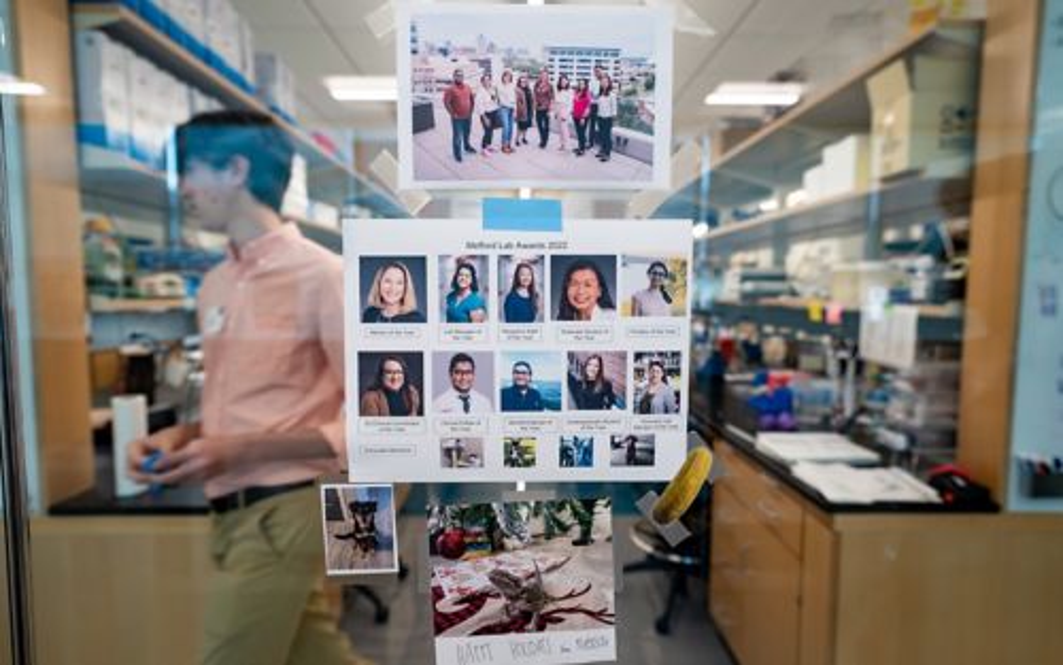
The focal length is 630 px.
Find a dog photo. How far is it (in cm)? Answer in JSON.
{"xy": [360, 530], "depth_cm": 54.6}
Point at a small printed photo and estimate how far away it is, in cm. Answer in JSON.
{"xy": [521, 568], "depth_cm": 55.0}
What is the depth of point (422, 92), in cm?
51.8
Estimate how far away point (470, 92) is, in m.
0.517
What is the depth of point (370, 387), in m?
0.527
